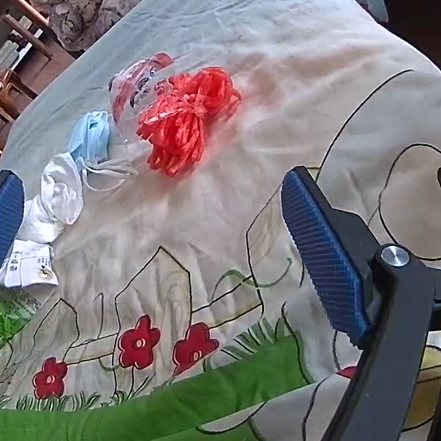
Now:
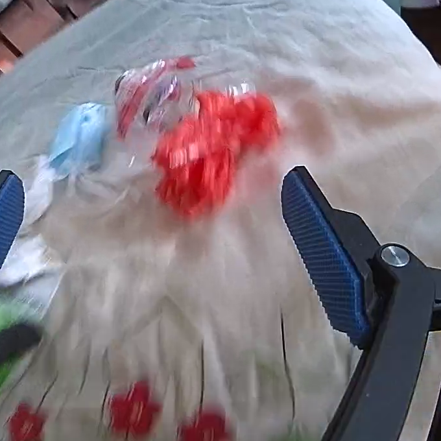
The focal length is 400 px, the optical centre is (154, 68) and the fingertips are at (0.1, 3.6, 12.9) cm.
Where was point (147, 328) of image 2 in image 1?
[147, 274]
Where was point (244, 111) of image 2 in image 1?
[204, 82]
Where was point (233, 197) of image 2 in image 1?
[207, 154]
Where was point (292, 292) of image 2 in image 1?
[256, 218]
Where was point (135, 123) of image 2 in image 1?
[126, 113]
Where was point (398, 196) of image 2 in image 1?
[331, 124]
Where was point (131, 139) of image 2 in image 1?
[125, 128]
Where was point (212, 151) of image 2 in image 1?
[181, 118]
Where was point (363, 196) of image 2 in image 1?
[303, 130]
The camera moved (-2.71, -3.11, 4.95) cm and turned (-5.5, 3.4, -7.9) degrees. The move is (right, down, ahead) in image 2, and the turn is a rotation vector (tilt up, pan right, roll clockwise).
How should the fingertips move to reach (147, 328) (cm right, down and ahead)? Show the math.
In image 1: (147, 274)
Lens distortion: too large to triangulate
Depth by eye ≈ 15.9 cm
Right of the camera ≈ -0.3 cm
Down from the camera ≈ 12.2 cm
Offset = (right, down, depth) − fingertips = (-0.3, 12.2, 15.9) − (0.1, 3.6, 12.9) = (-0.4, 8.6, 3.0) cm
Would the fingertips close on that exact spot? no
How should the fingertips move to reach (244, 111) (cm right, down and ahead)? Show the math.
In image 1: (204, 82)
Lens distortion: small
Corrected for the turn = (204, 82) rotated by (5.5, -3.4, 7.9) degrees = (180, 49)
Shift in x = 180 − 244 = -64 px
Pixels from centre = 180 − 154 = 26 px
Depth = (focal length × move right − pixels from centre × move ahead) / shift = (400 × (-2.71) − 26 × 4.95) / (-64) = (-1084 − 128.7) / (-64) = -1212.7 / (-64) = 18.9 cm
Right of the camera = (x − centre x) × depth / focal length = (244 − 154) × 18.9 / 400 = 4.3 cm
Down from the camera = (y − centre y) × depth / focal length = (111 − 68) × 18.9 / 400 = 2.0 cm
Offset = (right, down, depth) − fingertips = (4.3, 2.0, 18.9) − (0.1, 3.6, 12.9) = (4.2, -1.6, 6.0) cm
Would the fingertips close on that exact spot? no
